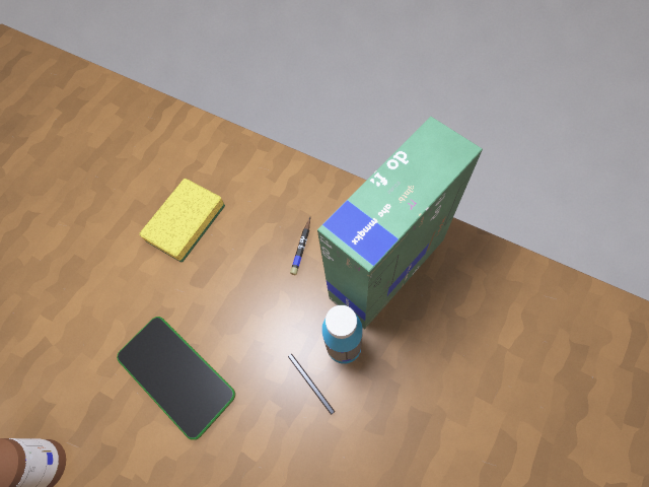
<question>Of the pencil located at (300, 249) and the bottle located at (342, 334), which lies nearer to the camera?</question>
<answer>the bottle</answer>
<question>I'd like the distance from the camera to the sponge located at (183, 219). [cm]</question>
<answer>~60.6 centimeters</answer>
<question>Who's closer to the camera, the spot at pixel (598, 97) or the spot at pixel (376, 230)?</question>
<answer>the spot at pixel (376, 230)</answer>
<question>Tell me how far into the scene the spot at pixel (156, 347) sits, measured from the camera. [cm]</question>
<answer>~55.5 centimeters</answer>
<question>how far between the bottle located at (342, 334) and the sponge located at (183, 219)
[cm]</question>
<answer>~29.5 centimeters</answer>
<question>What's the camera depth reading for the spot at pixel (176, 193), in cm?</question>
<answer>~62.4 centimeters</answer>
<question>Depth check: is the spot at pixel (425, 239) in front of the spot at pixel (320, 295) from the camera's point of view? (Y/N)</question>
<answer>Y</answer>
